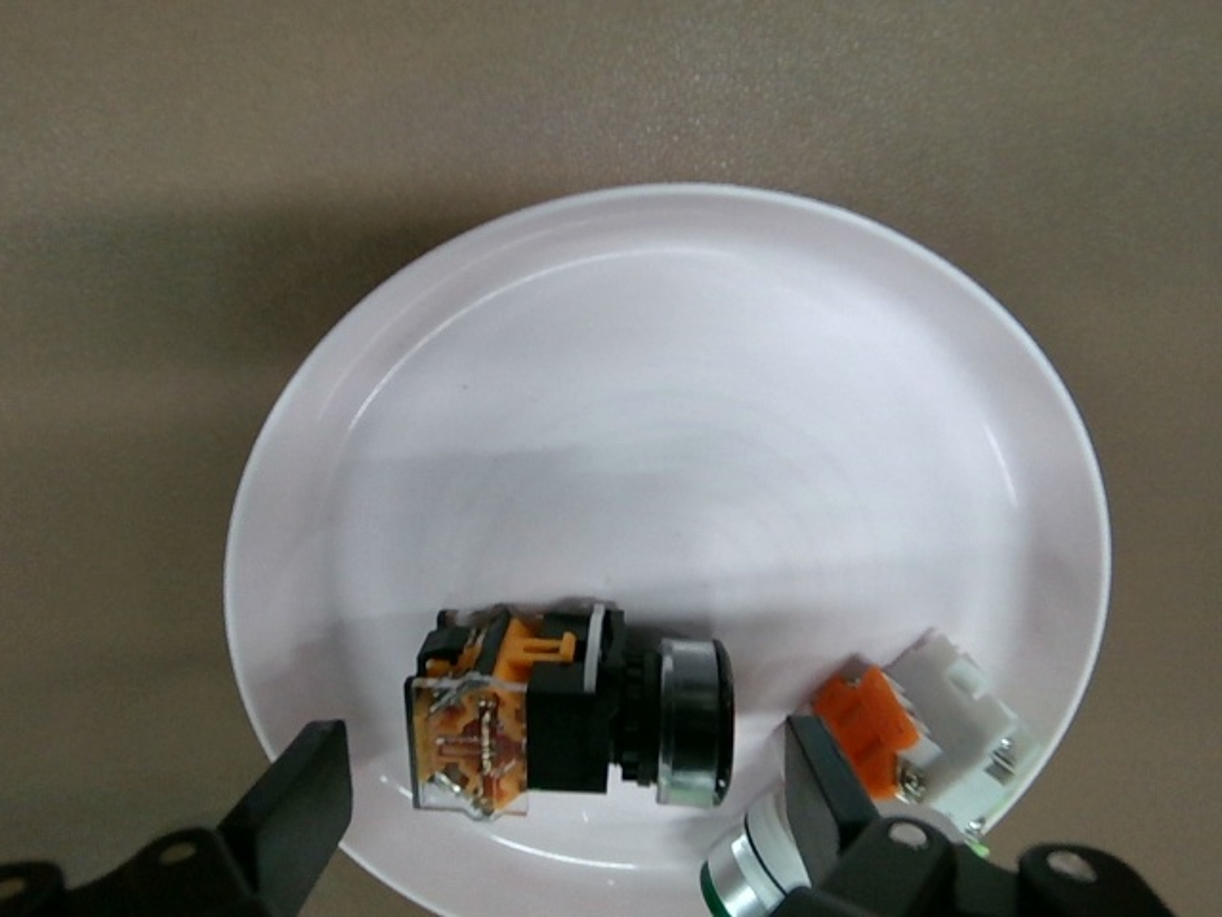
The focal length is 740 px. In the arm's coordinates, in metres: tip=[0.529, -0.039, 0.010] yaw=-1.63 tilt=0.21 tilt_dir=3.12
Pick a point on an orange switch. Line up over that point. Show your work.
Orange switch: at (554, 717)
Where the gripper would land: (566, 730)
Offset right in the image ≈ -0.001 m
Offset up in the image ≈ 0.014 m
Image right, in the arm's axes = (cos(yaw), sin(yaw)) = (cos(-1.63), sin(-1.63)) = (-0.059, -0.998)
Image up, in the arm's axes = (-sin(yaw), cos(yaw)) = (0.998, -0.059)
Move = offset right × image right + offset up × image up = -0.001 × (-0.059, -0.998) + 0.014 × (0.998, -0.059) = (0.014, 0.000) m
Goal = tip + move = (0.529, -0.039) + (0.014, 0.000) = (0.543, -0.039) m
Length of the move = √(0.014² + 0.000²) = 0.014 m
Lined up before the move (within 0.02 m)? 0.014 < 0.02, so yes
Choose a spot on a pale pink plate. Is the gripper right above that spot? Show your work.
Pale pink plate: at (669, 383)
Where the gripper would land: (566, 730)
Offset right in the image ≈ 0.024 m
Offset up in the image ≈ 0.075 m
Image right, in the arm's axes = (cos(yaw), sin(yaw)) = (cos(-1.63), sin(-1.63)) = (-0.059, -0.998)
Image up, in the arm's axes = (-sin(yaw), cos(yaw)) = (0.998, -0.059)
Move = offset right × image right + offset up × image up = 0.024 × (-0.059, -0.998) + 0.075 × (0.998, -0.059) = (0.073, -0.028) m
Goal = tip + move = (0.529, -0.039) + (0.073, -0.028) = (0.602, -0.067) m
Length of the move = √(0.073² + (-0.028)²) = 0.078 m
Lined up (within 0.02 m)? 0.078 ≥ 0.02, so no
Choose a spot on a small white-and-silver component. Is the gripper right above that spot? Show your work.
Small white-and-silver component: at (917, 755)
Where the gripper would land: (566, 730)
Offset right in the image ≈ 0.073 m
Offset up in the image ≈ 0.001 m
Image right, in the arm's axes = (cos(yaw), sin(yaw)) = (cos(-1.63), sin(-1.63)) = (-0.059, -0.998)
Image up, in the arm's axes = (-sin(yaw), cos(yaw)) = (0.998, -0.059)
Move = offset right × image right + offset up × image up = 0.073 × (-0.059, -0.998) + 0.001 × (0.998, -0.059) = (-0.003, -0.073) m
Goal = tip + move = (0.529, -0.039) + (-0.003, -0.073) = (0.526, -0.112) m
Length of the move = √((-0.003)² + (-0.073)²) = 0.073 m
Lined up (within 0.02 m)? 0.073 ≥ 0.02, so no
